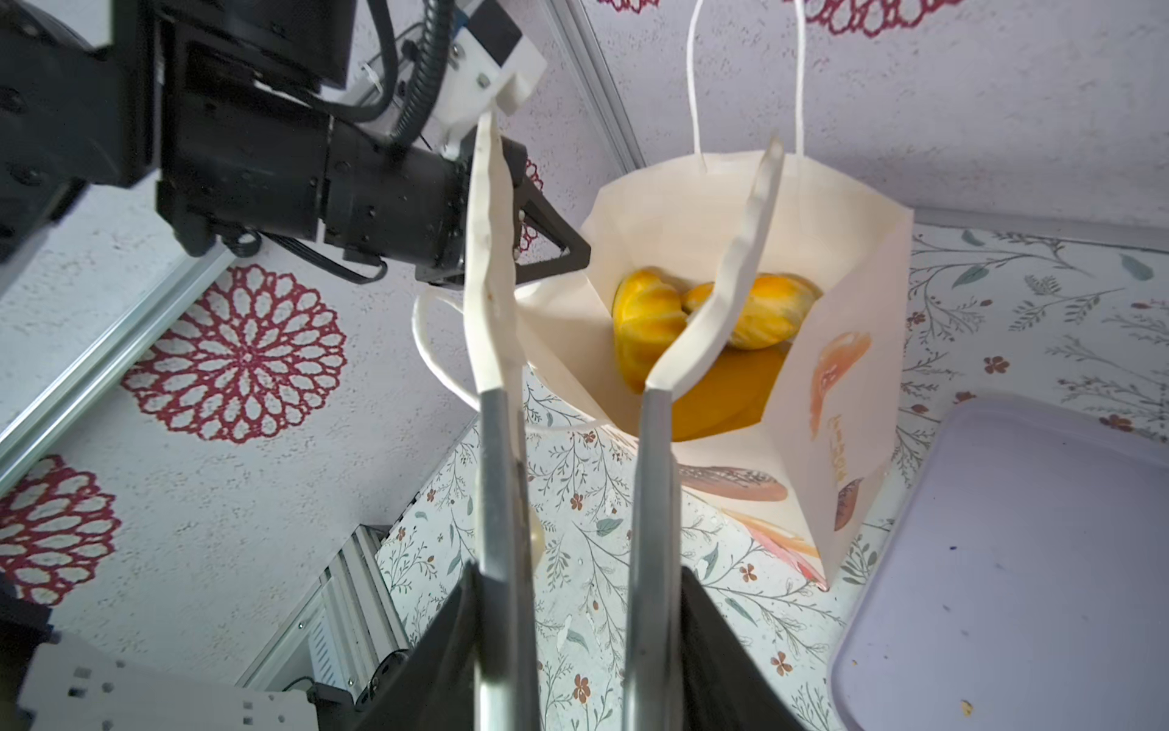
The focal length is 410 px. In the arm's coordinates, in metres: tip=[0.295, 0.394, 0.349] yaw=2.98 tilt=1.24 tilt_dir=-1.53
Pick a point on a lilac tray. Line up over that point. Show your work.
Lilac tray: at (1008, 625)
Spot straight below the gripper: (575, 589)
Gap right in the picture: about 0.144 m
Gap up in the picture: about 0.025 m (measured in the arm's xy plane; from this camera angle, the point appears below the landing spot)
Picture right, in the arm's axes = (cos(yaw), sin(yaw)) = (cos(2.98), sin(2.98)) = (-0.987, 0.161)
Picture up, in the arm's axes = (-sin(yaw), cos(yaw)) = (-0.161, -0.987)
Move = gap right * picture right + gap up * picture up = 0.144 * (-0.987, 0.161) + 0.025 * (-0.161, -0.987) = (-0.146, -0.001) m
New position = tip + move = (0.295, 0.394) + (-0.146, -0.001) = (0.149, 0.393) m
Distance to move = sqrt((-0.146)^2 + (-0.001)^2) = 0.146 m
Lined up already (within 0.02 m)? 0.146 >= 0.02, so no
